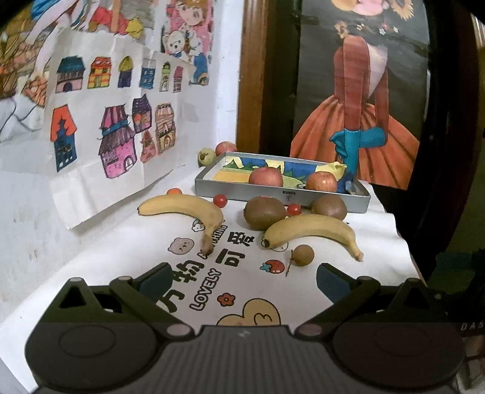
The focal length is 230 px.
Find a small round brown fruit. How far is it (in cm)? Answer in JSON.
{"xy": [302, 256], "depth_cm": 27.2}
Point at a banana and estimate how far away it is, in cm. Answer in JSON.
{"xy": [292, 227], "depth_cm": 31.5}
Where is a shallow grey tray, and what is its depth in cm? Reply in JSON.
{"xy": [206, 188], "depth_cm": 43.8}
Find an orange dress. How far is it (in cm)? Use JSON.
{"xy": [388, 164], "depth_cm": 84.4}
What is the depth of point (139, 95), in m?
0.314
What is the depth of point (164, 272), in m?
0.120
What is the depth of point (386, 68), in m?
0.657
